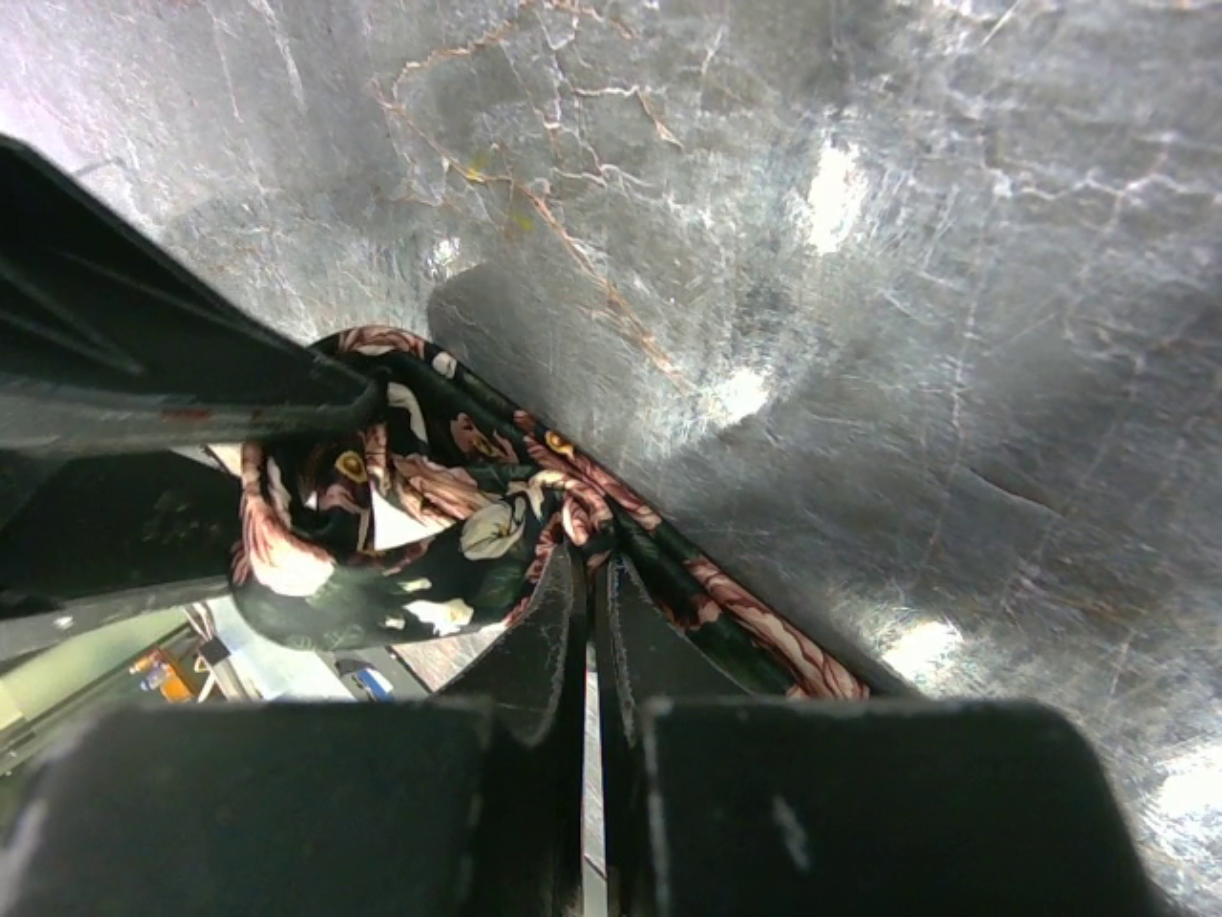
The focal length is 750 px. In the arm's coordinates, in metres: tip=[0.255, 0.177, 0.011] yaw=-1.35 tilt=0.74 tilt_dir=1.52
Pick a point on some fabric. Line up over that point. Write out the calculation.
Fabric: at (489, 486)
Where the gripper would land: (618, 545)
Gap right in the image ≈ -0.020 m
Gap up in the image ≈ 0.016 m
Image right, in the arm's axes = (cos(yaw), sin(yaw)) = (cos(-1.35), sin(-1.35)) = (0.219, -0.976)
Image up, in the arm's axes = (-sin(yaw), cos(yaw)) = (0.976, 0.219)
Move = gap right · image right + gap up · image up = -0.020 · (0.219, -0.976) + 0.016 · (0.976, 0.219) = (0.011, 0.023) m
Target = tip + move = (0.255, 0.177) + (0.011, 0.023) = (0.266, 0.200) m
Length of the move = √(0.011² + 0.023²) = 0.025 m
Lined up to begin with (within 0.02 m)? 0.025 ≥ 0.02, so no
